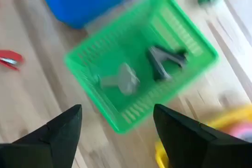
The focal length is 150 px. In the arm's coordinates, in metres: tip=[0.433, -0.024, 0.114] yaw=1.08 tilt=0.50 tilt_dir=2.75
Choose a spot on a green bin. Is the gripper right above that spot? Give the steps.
Green bin: pixel (140, 65)
Where the gripper would land: (116, 107)
Gap right in the picture ≈ 0.037 m
Gap up in the picture ≈ 0.064 m
Picture right, in the arm's axes = (cos(yaw), sin(yaw)) = (cos(1.08), sin(1.08)) = (0.471, 0.882)
Picture up, in the arm's axes = (-sin(yaw), cos(yaw)) = (-0.882, 0.471)
Move = gap right × picture right + gap up × picture up = 0.037 × (0.471, 0.882) + 0.064 × (-0.882, 0.471) = (-0.039, 0.063) m
Goal = tip + move = (0.433, -0.024) + (-0.039, 0.063) = (0.394, 0.039) m
Distance to move = √((-0.039)² + 0.063²) = 0.074 m
Lined up (within 0.02 m)? 0.074 ≥ 0.02, so no
